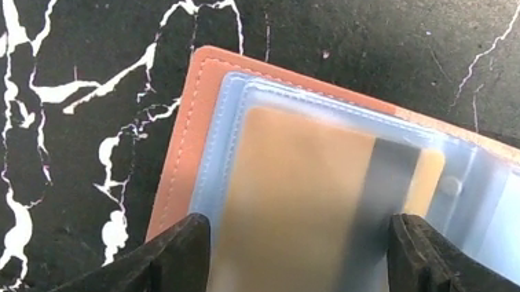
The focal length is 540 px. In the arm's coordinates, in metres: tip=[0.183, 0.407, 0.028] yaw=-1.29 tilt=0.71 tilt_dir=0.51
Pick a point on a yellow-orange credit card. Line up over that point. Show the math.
Yellow-orange credit card: pixel (288, 243)
Spot straight below the gripper: (299, 223)
Error right in the image ≈ -0.003 m
Error up in the image ≈ -0.005 m
Image right, in the arm's axes = (cos(yaw), sin(yaw)) = (cos(-1.29), sin(-1.29)) = (0.277, -0.961)
Image up, in the arm's axes = (-sin(yaw), cos(yaw)) = (0.961, 0.277)
Move = error right × image right + error up × image up = -0.003 × (0.277, -0.961) + (-0.005) × (0.961, 0.277) = (-0.006, 0.001) m
Goal = tip + move = (0.183, 0.407) + (-0.006, 0.001) = (0.177, 0.408) m
Length of the move = √((-0.006)² + 0.001²) = 0.006 m
Lined up to begin with (within 0.02 m)? 0.006 < 0.02, so yes
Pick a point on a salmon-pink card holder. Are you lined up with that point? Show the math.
Salmon-pink card holder: pixel (207, 75)
Spot straight below the gripper: (299, 223)
Error right in the image ≈ -0.027 m
Error up in the image ≈ 0.040 m
Image right, in the arm's axes = (cos(yaw), sin(yaw)) = (cos(-1.29), sin(-1.29)) = (0.277, -0.961)
Image up, in the arm's axes = (-sin(yaw), cos(yaw)) = (0.961, 0.277)
Move = error right × image right + error up × image up = -0.027 × (0.277, -0.961) + 0.040 × (0.961, 0.277) = (0.031, 0.037) m
Goal = tip + move = (0.183, 0.407) + (0.031, 0.037) = (0.214, 0.444) m
Length of the move = √(0.031² + 0.037²) = 0.048 m
Lined up (within 0.02 m)? 0.048 ≥ 0.02, so no
